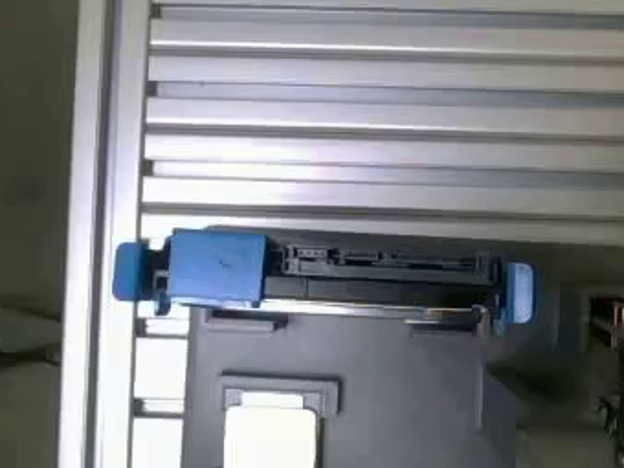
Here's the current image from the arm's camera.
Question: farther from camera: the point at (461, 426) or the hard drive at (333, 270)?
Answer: It's the point at (461, 426).

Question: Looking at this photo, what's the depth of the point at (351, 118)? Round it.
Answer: I'd estimate 36 centimetres.

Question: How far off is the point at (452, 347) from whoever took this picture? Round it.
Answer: It's roughly 35 centimetres from the lens.

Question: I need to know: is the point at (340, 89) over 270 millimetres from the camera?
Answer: Yes

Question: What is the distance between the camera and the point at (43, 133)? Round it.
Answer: I'd say 126 centimetres.

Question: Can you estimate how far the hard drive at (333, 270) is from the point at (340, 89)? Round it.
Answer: roughly 18 centimetres

